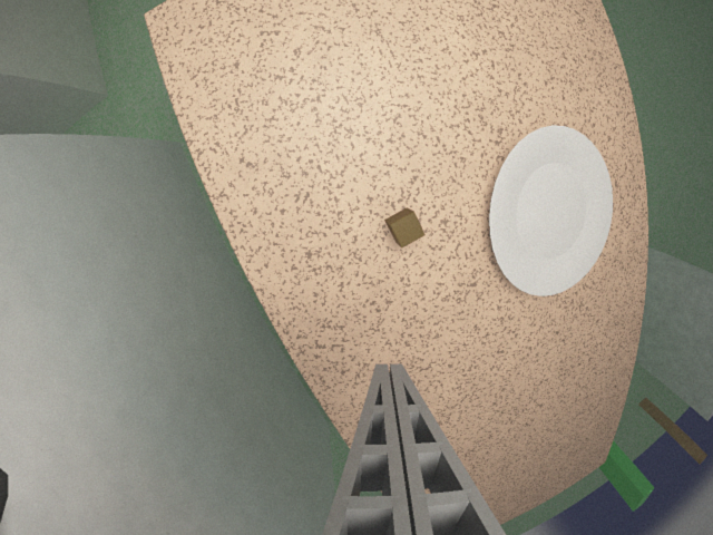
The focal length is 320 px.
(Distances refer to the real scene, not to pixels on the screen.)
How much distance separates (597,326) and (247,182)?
64.0 centimetres

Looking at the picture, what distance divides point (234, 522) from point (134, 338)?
0.44m

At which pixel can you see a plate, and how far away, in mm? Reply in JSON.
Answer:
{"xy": [550, 211], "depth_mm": 392}

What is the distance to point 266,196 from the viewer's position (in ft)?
1.14

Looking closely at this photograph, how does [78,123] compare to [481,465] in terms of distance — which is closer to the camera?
[481,465]

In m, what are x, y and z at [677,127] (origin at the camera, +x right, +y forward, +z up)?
(2.158, 1.205, 0.939)

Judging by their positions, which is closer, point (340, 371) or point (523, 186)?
point (523, 186)

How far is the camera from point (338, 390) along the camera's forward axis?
445 mm

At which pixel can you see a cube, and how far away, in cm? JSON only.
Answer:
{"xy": [404, 227], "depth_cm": 34.7}

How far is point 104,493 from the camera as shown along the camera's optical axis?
0.865ft

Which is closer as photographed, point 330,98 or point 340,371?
point 330,98

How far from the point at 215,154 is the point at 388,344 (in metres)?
0.33

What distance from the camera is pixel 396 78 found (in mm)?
320

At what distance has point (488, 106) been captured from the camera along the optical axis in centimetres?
34.1

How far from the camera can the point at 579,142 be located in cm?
35.0

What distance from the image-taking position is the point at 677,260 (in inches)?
46.63

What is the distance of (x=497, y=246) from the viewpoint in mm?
382

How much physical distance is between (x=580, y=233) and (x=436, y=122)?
0.949 feet

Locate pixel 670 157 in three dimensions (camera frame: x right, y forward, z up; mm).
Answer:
(2038, 1266, 713)
